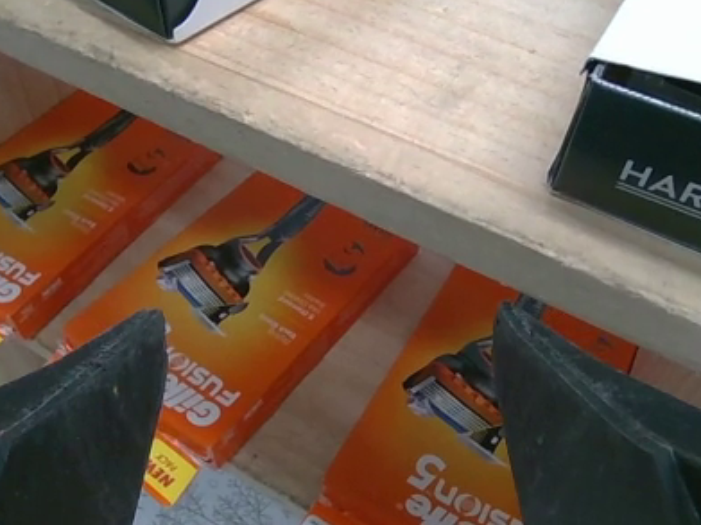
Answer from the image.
**Question:** What translation, in centimetres, carries the fingertip point onto the top tier? Express it along the camera axes: x right, y down, z forward.
**Answer:** (1.8, -5.6, 2.1)

**Question:** Please determine the vector pointing from the gripper's fingertips to the orange pack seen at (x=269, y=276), with components in centimetres along the camera axes (x right, y down, z forward).
**Answer:** (-3.3, 0.2, 22.1)

